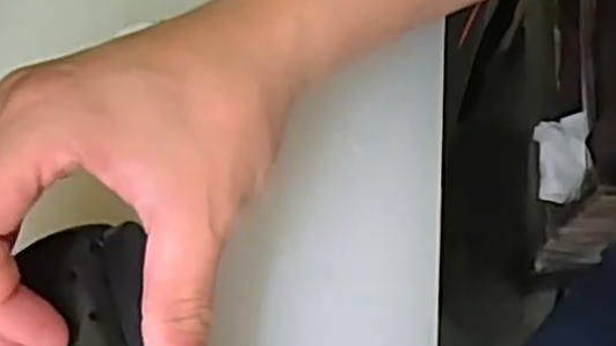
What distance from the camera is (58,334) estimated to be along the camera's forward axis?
11.07 inches

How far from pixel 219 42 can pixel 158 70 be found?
2.4 cm

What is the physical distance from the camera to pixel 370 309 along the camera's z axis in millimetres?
354

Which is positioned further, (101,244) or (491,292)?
(491,292)

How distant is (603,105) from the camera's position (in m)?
0.64

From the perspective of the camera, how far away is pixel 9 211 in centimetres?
26.4

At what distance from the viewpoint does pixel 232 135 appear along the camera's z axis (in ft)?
0.94

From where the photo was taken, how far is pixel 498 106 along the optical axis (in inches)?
43.05

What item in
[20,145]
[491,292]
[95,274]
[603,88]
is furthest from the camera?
[491,292]

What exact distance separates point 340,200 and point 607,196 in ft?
1.44

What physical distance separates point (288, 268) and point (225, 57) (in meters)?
0.11

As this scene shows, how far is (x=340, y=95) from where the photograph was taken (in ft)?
1.23

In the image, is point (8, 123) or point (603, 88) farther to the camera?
point (603, 88)

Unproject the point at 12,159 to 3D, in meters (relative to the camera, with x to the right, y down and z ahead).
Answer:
(-0.089, -0.004, 0.262)

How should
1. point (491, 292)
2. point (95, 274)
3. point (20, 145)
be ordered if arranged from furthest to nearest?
point (491, 292) > point (95, 274) > point (20, 145)

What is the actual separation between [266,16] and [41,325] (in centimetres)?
12.8

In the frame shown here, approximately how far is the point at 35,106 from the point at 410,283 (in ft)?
0.56

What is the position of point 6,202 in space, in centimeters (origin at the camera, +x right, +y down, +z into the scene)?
(-9.1, 0.9, 26.3)

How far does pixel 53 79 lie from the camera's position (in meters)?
0.27

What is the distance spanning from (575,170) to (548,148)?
0.114 ft

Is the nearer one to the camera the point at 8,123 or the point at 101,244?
the point at 8,123

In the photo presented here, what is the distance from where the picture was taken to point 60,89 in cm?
26.8

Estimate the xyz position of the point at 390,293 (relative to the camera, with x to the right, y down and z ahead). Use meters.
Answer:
(0.035, 0.051, 0.355)
